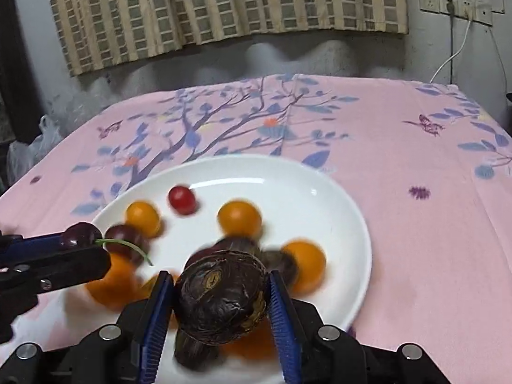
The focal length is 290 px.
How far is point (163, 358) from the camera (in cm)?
18.0
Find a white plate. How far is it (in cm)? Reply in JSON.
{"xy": [300, 202], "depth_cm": 26.7}
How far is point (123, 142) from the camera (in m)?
0.51
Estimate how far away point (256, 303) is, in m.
0.10
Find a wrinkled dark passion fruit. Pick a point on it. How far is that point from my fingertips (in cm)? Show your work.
Where the fingertips would meet: pixel (222, 285), depth ≈ 12.9 cm
Wrinkled dark passion fruit: pixel (222, 291), depth ≈ 10.4 cm
Ahead = object depth - fingertip depth = 10.4 - 12.9 = -2.5 cm
Right of the fingertips ≈ 0.0 cm
Down from the fingertips ≈ -0.5 cm
Total distance = √(ahead² + right² + down²) = √((-2.5)² + 0.0² + (-0.5)²) = 2.5 cm
